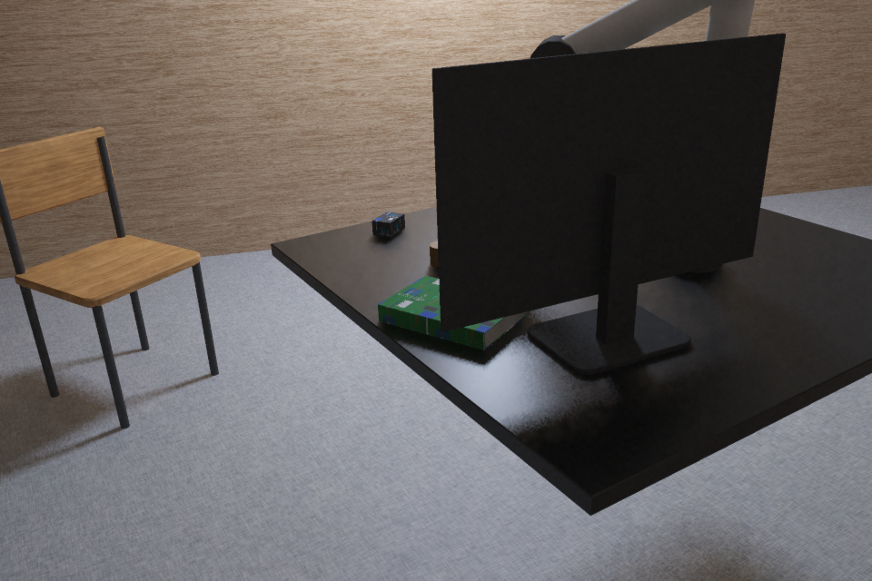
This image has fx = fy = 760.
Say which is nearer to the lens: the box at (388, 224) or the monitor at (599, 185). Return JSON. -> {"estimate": "monitor"}
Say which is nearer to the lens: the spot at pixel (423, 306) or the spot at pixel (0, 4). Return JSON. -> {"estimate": "spot at pixel (423, 306)"}
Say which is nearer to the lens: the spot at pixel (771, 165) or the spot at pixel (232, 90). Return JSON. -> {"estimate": "spot at pixel (232, 90)"}
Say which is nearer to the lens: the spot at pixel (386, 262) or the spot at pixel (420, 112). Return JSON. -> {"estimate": "spot at pixel (386, 262)"}
